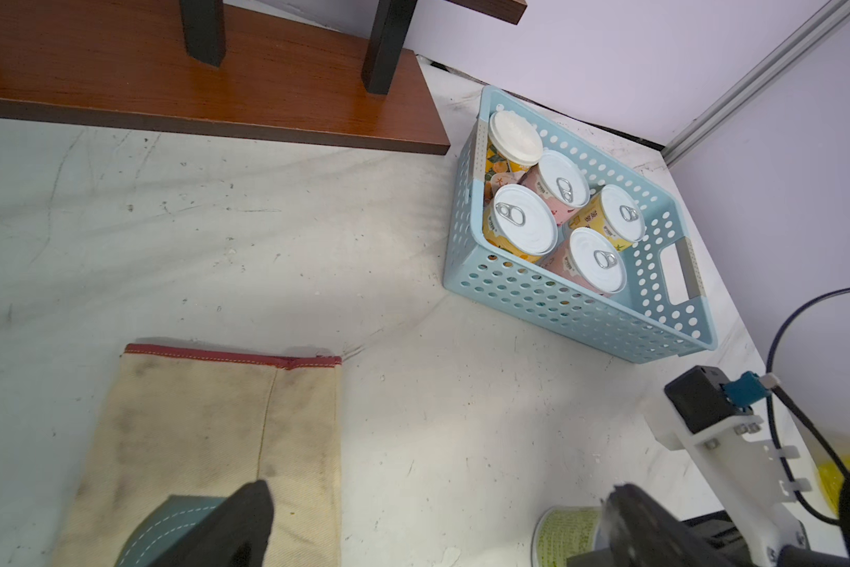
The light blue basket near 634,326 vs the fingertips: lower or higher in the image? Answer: The light blue basket near 634,326 is higher in the image.
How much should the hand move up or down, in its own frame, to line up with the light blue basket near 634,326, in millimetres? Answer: Shift 82 millimetres down.
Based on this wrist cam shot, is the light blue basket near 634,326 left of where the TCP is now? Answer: No.
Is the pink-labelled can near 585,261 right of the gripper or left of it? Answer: Should be right.
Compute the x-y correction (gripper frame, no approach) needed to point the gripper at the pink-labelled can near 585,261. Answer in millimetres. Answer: You'd move 144 millimetres right and 35 millimetres down.
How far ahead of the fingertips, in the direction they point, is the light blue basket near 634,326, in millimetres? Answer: Still 233 millimetres.
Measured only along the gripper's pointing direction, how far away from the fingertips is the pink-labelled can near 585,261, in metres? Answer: Roughly 0.275 metres.
